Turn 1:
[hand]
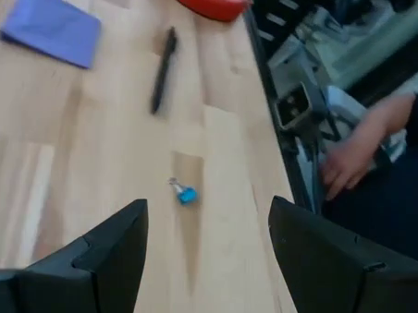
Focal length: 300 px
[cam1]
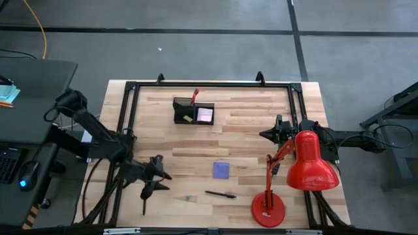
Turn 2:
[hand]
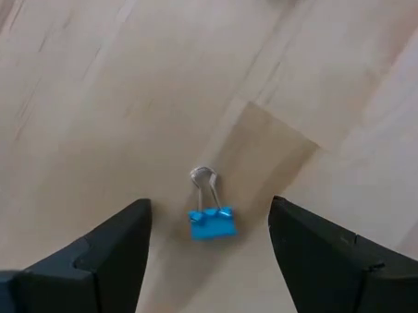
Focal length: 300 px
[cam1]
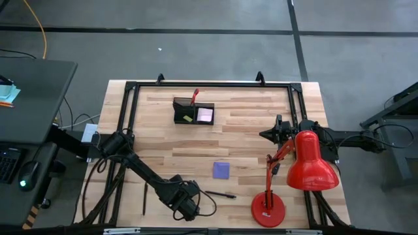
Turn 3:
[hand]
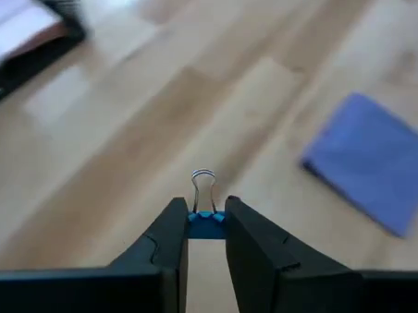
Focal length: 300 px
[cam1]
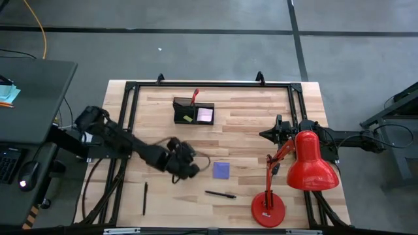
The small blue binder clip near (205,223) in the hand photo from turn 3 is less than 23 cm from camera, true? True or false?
true
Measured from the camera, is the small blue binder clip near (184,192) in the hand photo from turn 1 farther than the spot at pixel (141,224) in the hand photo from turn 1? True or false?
true
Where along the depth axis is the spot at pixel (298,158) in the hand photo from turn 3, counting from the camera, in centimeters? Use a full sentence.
Measured from the camera, the spot at pixel (298,158) in the hand photo from turn 3 is 21.2 cm away.
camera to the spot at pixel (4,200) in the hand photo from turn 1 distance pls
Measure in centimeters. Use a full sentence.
The camera sees the spot at pixel (4,200) in the hand photo from turn 1 at a depth of 17.9 cm.
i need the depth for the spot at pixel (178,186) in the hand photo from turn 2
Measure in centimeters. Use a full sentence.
From the lens, the spot at pixel (178,186) in the hand photo from turn 2 is about 10.9 cm away.
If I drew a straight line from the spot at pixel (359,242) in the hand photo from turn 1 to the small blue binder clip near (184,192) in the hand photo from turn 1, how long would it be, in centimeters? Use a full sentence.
The spot at pixel (359,242) in the hand photo from turn 1 and the small blue binder clip near (184,192) in the hand photo from turn 1 sit about 17.9 cm from each other.
